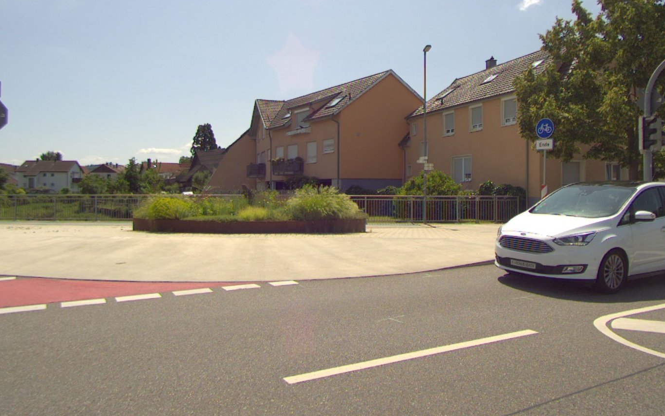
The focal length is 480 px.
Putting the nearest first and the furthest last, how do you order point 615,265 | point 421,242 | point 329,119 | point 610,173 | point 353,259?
point 615,265 → point 353,259 → point 421,242 → point 610,173 → point 329,119

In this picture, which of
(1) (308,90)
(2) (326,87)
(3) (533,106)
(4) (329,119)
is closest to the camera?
(3) (533,106)

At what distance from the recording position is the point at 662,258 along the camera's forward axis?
26.0ft

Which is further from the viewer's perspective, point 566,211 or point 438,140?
point 438,140

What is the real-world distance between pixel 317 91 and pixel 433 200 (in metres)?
19.7

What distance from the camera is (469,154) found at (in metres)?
29.1

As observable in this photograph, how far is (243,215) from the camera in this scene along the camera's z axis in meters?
13.2

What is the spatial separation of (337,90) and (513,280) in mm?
31335

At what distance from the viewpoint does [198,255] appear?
9227 mm

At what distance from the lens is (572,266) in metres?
7.29

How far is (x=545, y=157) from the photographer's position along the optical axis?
81.0 feet

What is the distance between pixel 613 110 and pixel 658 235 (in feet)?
32.7

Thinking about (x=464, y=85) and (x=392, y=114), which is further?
(x=392, y=114)

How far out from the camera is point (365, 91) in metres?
35.0

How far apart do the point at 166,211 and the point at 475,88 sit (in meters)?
21.8

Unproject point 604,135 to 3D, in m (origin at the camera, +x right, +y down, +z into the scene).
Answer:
(10.31, -2.67, 18.54)

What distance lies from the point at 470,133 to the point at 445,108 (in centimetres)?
301

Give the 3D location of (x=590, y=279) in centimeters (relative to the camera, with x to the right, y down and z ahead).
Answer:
(405, 108, 777)

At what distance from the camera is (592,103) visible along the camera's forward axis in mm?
18543

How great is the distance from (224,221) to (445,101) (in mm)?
21458

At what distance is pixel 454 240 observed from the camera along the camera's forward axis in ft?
37.2

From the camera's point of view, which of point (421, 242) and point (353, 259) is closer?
point (353, 259)

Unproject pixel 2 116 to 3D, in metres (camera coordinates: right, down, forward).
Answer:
(-9.16, -2.45, 12.93)
